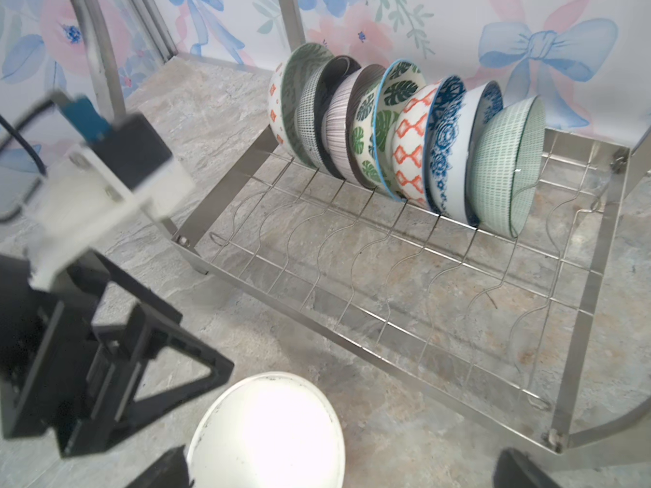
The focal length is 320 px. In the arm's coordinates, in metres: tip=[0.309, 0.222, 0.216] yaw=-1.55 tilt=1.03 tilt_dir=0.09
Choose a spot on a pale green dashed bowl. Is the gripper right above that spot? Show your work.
Pale green dashed bowl: pixel (508, 161)
Going straight down, the gripper lands at: (368, 484)
Error right in the picture ≈ 0.125 m
Error up in the picture ≈ 0.198 m
Picture right, in the arm's axes = (cos(yaw), sin(yaw)) = (cos(-1.55), sin(-1.55)) = (0.021, -1.000)
Picture up, in the arm's axes = (-sin(yaw), cos(yaw)) = (1.000, 0.021)
Move = error right * picture right + error up * picture up = 0.125 * (0.021, -1.000) + 0.198 * (1.000, 0.021) = (0.201, -0.121) m
Goal = tip + move = (0.309, 0.222) + (0.201, -0.121) = (0.510, 0.101) m
Distance to move = sqrt(0.201^2 + (-0.121)^2) = 0.235 m
Lined up (within 0.02 m)? 0.235 >= 0.02, so no
